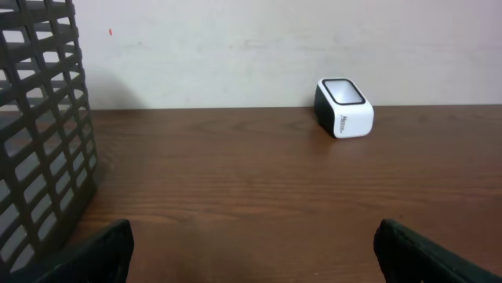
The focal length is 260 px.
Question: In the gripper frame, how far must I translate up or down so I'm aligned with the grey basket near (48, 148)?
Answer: Down by 3.8 cm.

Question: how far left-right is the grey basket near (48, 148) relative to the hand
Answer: Left by 19.3 cm.

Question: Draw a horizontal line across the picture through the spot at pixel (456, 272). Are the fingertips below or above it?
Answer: Above.

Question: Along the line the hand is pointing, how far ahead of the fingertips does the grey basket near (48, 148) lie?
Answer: 13.9 cm.

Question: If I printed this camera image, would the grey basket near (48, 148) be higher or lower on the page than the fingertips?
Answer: Higher.

